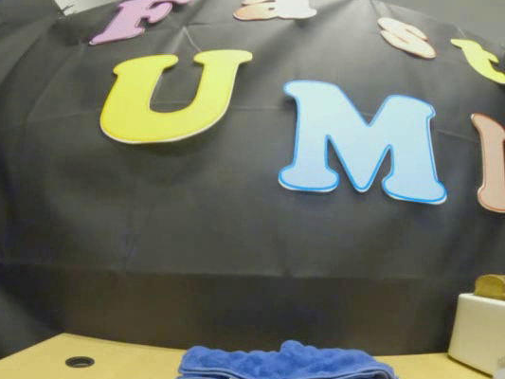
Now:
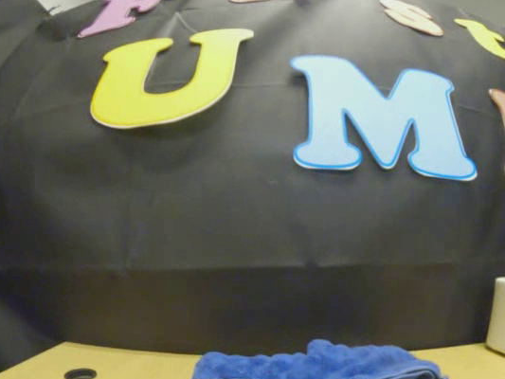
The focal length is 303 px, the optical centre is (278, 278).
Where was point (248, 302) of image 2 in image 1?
[231, 305]
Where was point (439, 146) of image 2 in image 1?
[412, 171]
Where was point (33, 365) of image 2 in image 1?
[33, 352]
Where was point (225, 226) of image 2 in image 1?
[215, 238]
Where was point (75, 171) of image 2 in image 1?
[83, 179]
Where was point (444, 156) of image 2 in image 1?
[417, 181]
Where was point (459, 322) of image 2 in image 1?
[425, 332]
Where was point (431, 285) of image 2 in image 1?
[396, 297]
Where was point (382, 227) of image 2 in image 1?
[353, 244]
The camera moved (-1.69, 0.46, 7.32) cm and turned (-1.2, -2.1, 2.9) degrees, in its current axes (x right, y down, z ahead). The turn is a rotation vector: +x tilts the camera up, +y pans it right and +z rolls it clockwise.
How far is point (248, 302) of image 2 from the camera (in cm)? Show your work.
Match in image 1: (231, 305)
Lens distortion: small
Corrected for the turn = (231, 305) rotated by (1.2, 2.1, -2.9) degrees = (244, 301)
Shift in x = 244 - 248 = -4 px, too small to triangulate
Depth ~ 52.4 cm
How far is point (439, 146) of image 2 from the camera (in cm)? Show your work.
Match in image 1: (412, 171)
Lens distortion: too large to triangulate
Depth ~ 49.5 cm
